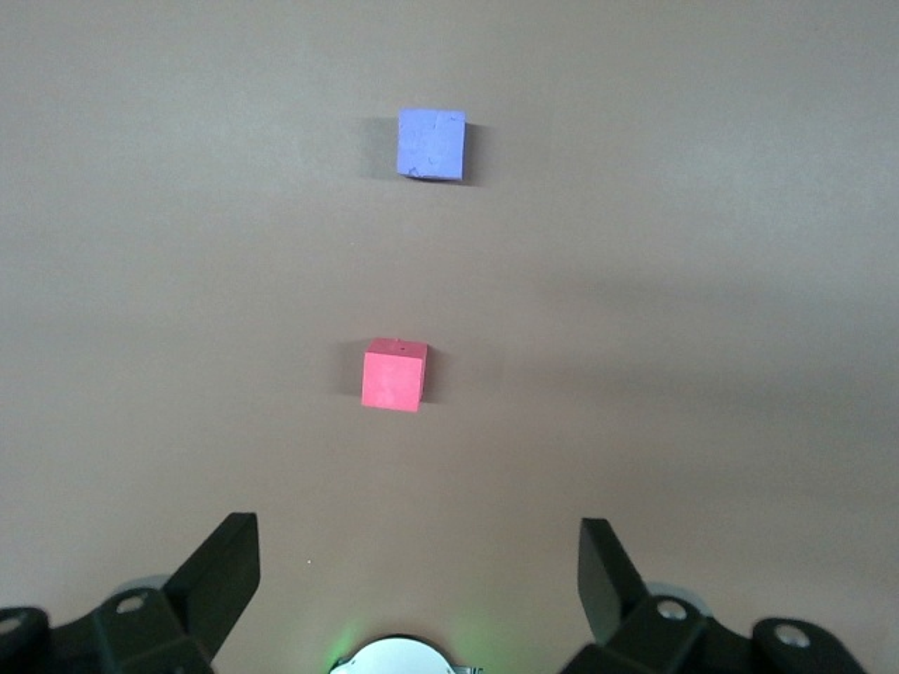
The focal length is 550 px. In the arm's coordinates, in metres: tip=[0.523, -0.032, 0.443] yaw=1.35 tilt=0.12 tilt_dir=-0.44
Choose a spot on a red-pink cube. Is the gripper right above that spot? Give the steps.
Red-pink cube: pixel (394, 377)
Where the gripper would land: (455, 314)
Offset right in the picture ≈ -0.063 m
Offset up in the picture ≈ -0.056 m
Picture right, in the arm's axes = (cos(yaw), sin(yaw)) = (cos(1.35), sin(1.35)) = (0.219, 0.976)
Picture up, in the arm's axes = (-sin(yaw), cos(yaw)) = (-0.976, 0.219)
Move = offset right × picture right + offset up × picture up = -0.063 × (0.219, 0.976) + (-0.056) × (-0.976, 0.219) = (0.041, -0.074) m
Goal = tip + move = (0.523, -0.032) + (0.041, -0.074) = (0.564, -0.106) m
Distance to move = √(0.041² + (-0.074)²) = 0.085 m
Lined up (within 0.02 m)? 0.085 ≥ 0.02, so no
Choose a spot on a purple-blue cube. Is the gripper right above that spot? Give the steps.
Purple-blue cube: pixel (430, 143)
Where the gripper would land: (455, 314)
Offset right in the picture ≈ -0.018 m
Offset up in the picture ≈ 0.171 m
Picture right, in the arm's axes = (cos(yaw), sin(yaw)) = (cos(1.35), sin(1.35)) = (0.219, 0.976)
Picture up, in the arm's axes = (-sin(yaw), cos(yaw)) = (-0.976, 0.219)
Move = offset right × picture right + offset up × picture up = -0.018 × (0.219, 0.976) + 0.171 × (-0.976, 0.219) = (-0.171, 0.020) m
Goal = tip + move = (0.523, -0.032) + (-0.171, 0.020) = (0.352, -0.012) m
Distance to move = √((-0.171)² + 0.020²) = 0.172 m
Lined up (within 0.02 m)? 0.172 ≥ 0.02, so no
